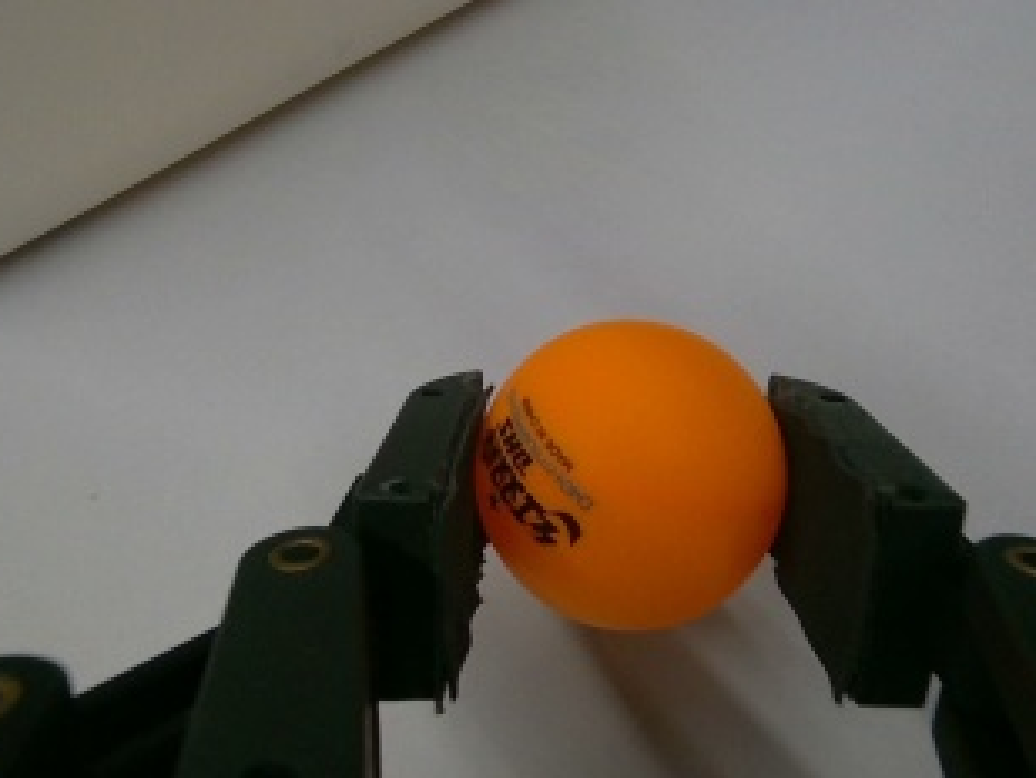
Operator: Does the orange ball located at (x=628, y=471) surpass 71 millimetres in width?
Robot: No
Operator: Estimate the distance between the camera and the orange ball located at (x=628, y=471). I need it in mm.
Robot: 67 millimetres
